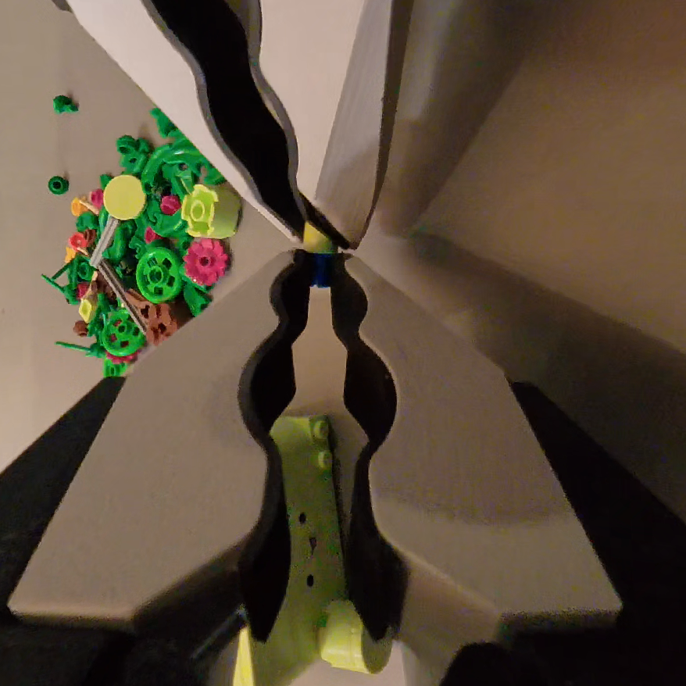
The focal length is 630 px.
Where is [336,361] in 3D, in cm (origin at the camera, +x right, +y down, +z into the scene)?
(-0.2, 0.5, 17.4)

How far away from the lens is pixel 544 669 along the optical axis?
6.1cm

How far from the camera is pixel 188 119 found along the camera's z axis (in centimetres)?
12.0

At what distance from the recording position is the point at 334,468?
0.580 feet

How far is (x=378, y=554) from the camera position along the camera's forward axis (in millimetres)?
73

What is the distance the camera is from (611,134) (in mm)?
125

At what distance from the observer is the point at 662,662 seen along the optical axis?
6.2 cm

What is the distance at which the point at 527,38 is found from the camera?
0.442 feet

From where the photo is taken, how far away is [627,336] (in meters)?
0.126

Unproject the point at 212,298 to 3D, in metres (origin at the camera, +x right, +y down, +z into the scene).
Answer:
(-0.043, -0.015, 0.205)

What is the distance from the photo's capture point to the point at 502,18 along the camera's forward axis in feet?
0.451
